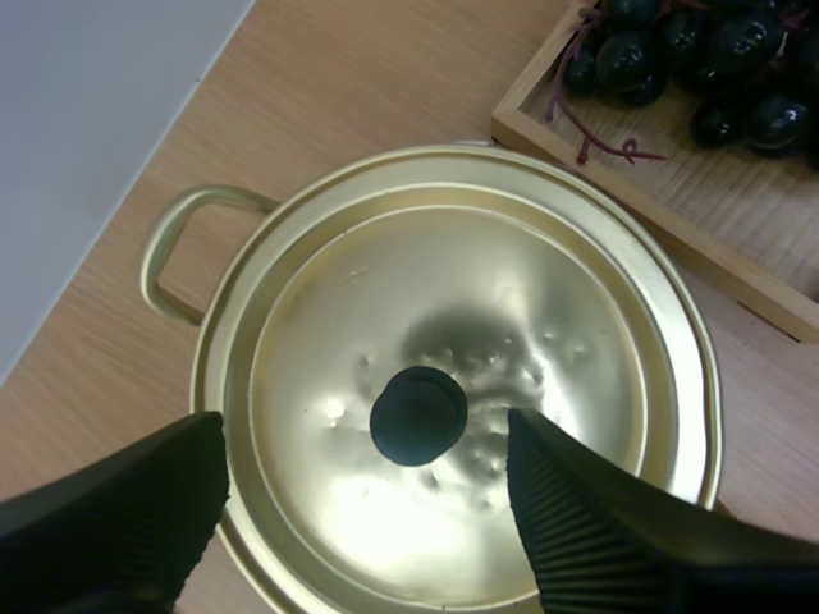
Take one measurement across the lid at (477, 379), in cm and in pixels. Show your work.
Real size ≈ 16.8 cm
Endpoints: (193, 379), (715, 379)
Size in pixels = 715 − 193 = 522 px
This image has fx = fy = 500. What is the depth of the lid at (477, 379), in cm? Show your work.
Distance from the camera = focal length × real size ÷ size in pixels = 500 × 16.8 ÷ 522 = 16.1 cm
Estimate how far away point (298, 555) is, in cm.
17.0
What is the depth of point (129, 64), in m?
0.270
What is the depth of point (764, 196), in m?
0.204
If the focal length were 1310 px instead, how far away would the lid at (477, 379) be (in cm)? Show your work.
Distance from the camera = focal length × real size ÷ size in pixels = 1310 × 16.8 ÷ 522 = 42.2 cm
